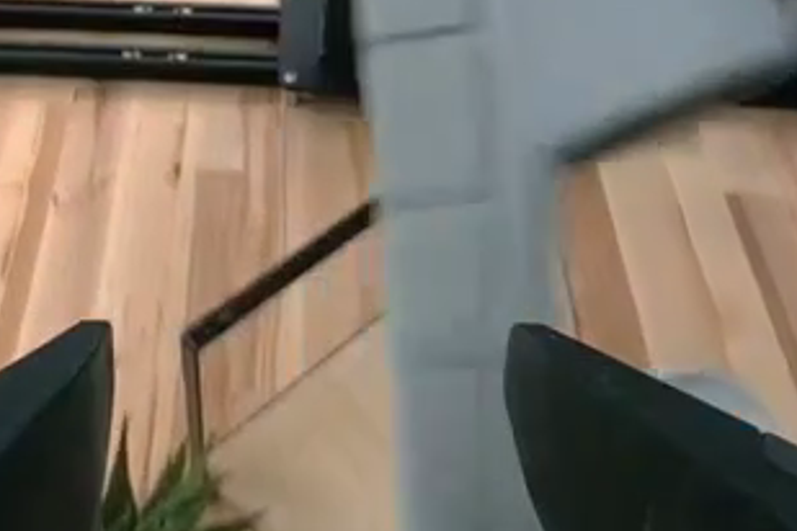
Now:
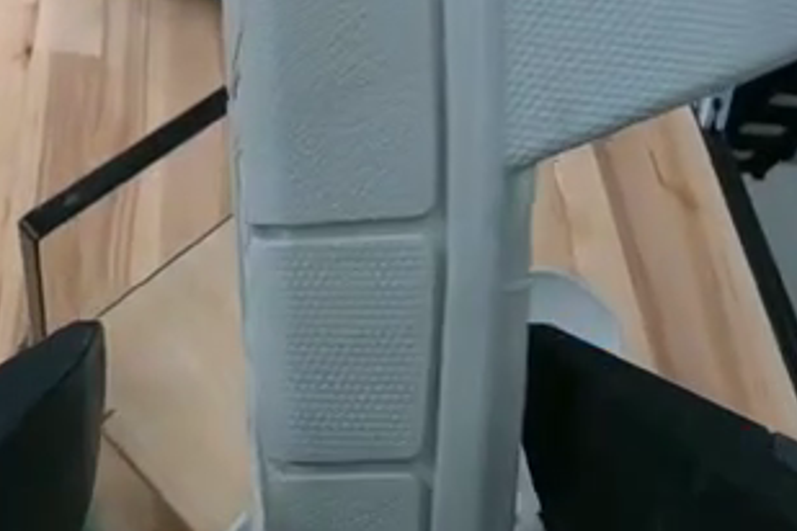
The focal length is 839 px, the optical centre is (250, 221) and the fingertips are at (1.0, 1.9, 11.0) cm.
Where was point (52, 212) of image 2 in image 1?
[211, 323]
